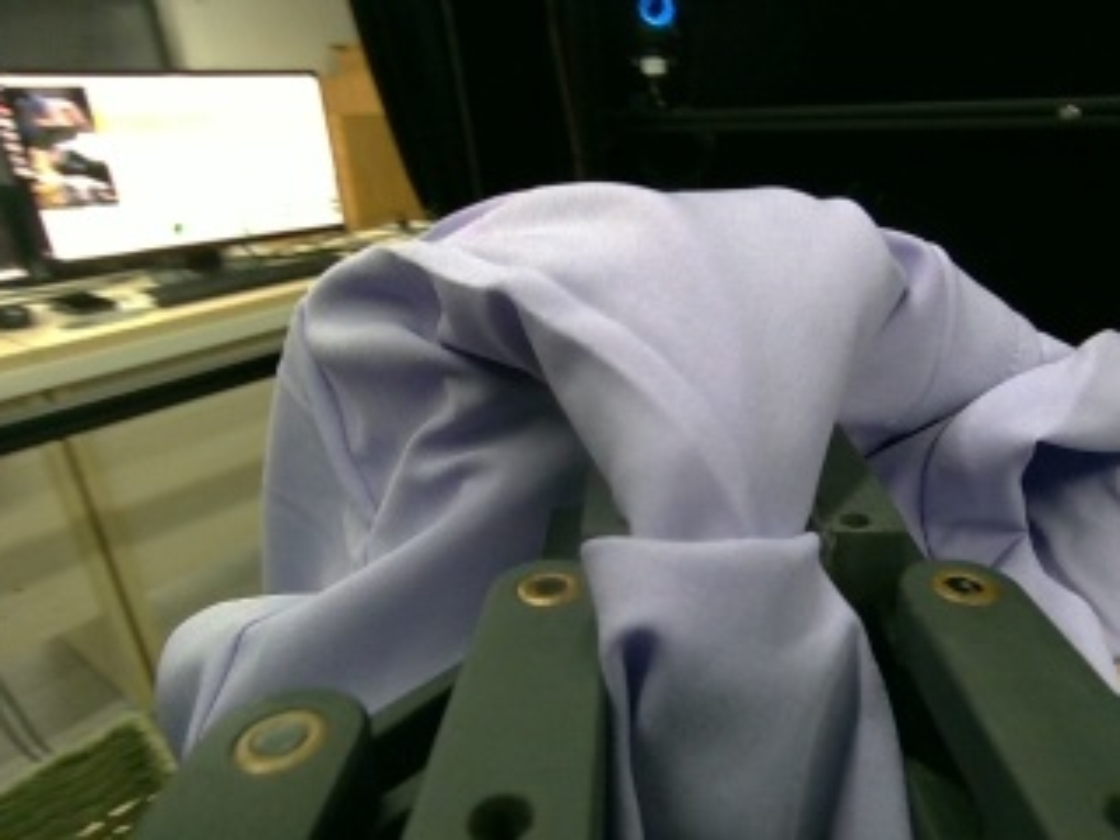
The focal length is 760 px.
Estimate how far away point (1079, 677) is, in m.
0.060
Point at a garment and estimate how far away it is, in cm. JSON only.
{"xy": [649, 330], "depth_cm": 9.1}
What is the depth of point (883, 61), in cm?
125.2
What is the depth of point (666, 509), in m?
0.081
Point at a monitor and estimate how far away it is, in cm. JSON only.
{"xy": [169, 166], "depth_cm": 155.9}
